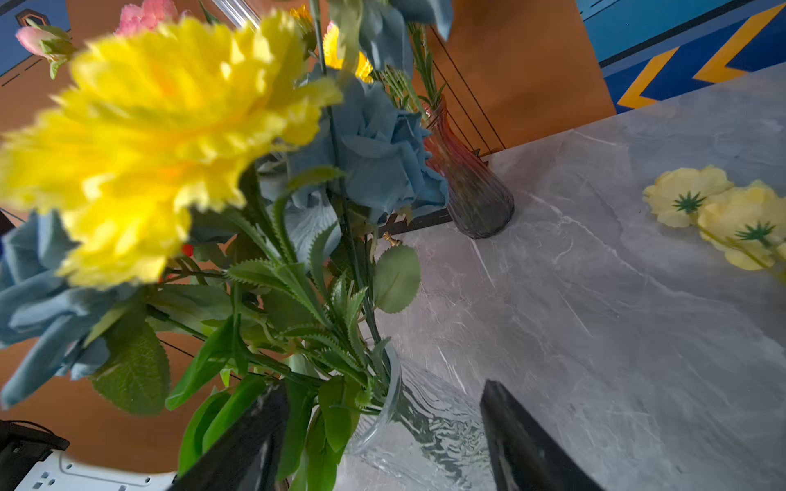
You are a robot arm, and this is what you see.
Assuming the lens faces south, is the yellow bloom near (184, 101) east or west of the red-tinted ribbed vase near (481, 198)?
east

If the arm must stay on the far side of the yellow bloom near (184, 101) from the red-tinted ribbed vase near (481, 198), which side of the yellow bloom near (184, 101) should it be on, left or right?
left

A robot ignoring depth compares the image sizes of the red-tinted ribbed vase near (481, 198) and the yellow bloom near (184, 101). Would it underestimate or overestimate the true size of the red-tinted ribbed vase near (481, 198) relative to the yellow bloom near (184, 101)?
underestimate

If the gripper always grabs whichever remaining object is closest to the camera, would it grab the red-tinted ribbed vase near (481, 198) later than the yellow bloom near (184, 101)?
yes

